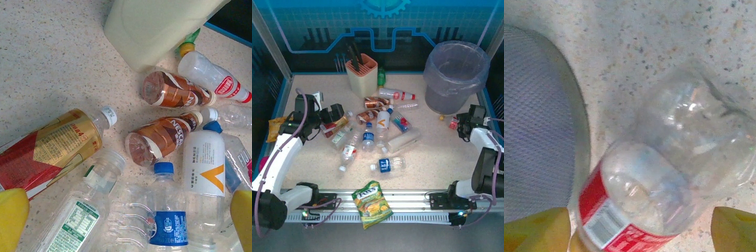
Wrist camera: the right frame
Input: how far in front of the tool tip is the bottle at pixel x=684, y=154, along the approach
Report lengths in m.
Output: 0.043
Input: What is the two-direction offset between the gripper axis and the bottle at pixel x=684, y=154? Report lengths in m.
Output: right by 0.025 and up by 0.003
